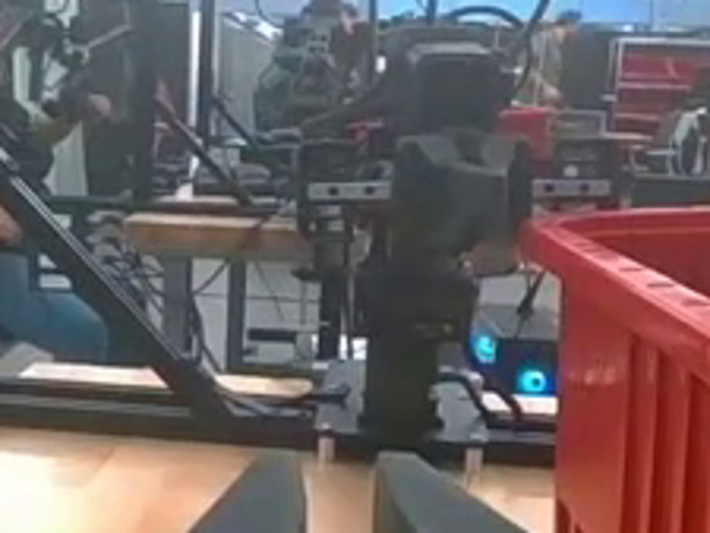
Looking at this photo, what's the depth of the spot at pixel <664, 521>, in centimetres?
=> Roughly 39.3 centimetres.
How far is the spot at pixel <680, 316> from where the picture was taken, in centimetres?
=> Roughly 33.1 centimetres.
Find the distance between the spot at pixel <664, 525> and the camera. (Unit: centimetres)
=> Roughly 39.3 centimetres.
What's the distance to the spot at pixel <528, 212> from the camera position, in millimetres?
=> Roughly 583 millimetres.
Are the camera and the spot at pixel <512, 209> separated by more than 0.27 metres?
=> Yes.
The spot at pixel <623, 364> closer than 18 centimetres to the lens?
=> No.
